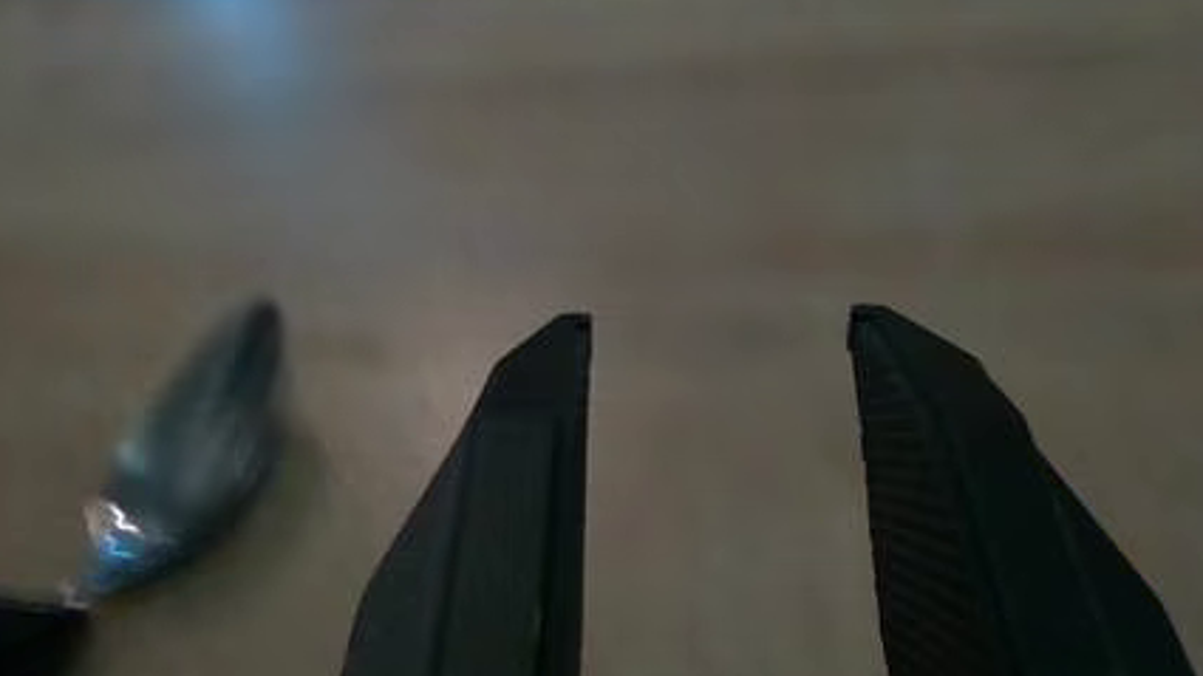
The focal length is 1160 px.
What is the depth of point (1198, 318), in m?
0.218
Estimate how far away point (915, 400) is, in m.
0.088
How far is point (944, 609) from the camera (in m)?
0.076
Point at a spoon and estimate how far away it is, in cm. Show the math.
Location: (188, 425)
Edges: (84, 601), (285, 342)
Span in pixels = sqrt((285 - 84)**2 + (601 - 342)**2) = 328 px
True span ~ 6.3 cm
Distance from the camera = focal length * true span / span in pixels = 1160 * 6.3 / 328 = 22.3 cm
